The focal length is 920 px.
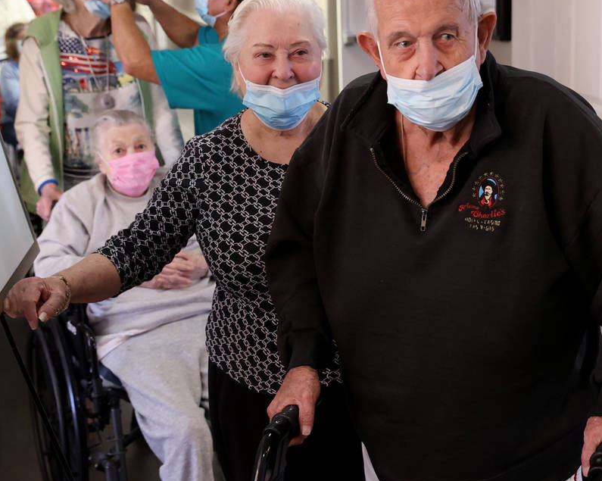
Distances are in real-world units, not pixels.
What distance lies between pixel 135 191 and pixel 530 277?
1638 mm

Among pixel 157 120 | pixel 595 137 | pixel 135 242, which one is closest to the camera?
pixel 595 137

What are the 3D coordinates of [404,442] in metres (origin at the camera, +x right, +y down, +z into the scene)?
(0.15, 0.29, 1.34)

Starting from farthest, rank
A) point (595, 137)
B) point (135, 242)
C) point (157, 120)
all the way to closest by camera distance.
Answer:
point (157, 120) → point (135, 242) → point (595, 137)

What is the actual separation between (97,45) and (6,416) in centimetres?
146

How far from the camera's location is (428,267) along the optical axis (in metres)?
1.23

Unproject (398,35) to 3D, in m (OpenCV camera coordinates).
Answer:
(0.13, -0.27, 1.24)

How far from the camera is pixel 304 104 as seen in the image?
1.66 m

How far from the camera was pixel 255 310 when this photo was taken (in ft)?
5.40

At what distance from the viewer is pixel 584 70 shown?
339cm

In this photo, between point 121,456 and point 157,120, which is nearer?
point 121,456

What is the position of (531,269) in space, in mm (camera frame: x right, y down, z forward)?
(289, 36, 1175)

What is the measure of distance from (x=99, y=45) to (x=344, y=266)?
2.05 m

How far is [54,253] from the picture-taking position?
97.6 inches

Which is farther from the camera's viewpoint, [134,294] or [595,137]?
[134,294]

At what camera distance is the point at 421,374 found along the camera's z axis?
1.28 meters

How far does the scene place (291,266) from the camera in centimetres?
146

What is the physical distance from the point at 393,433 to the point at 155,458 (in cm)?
194

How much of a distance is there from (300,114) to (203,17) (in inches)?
47.1

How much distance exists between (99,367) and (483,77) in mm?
1541

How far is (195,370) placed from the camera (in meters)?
2.36

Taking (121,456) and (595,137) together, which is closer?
(595,137)

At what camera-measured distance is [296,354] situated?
1.42 meters
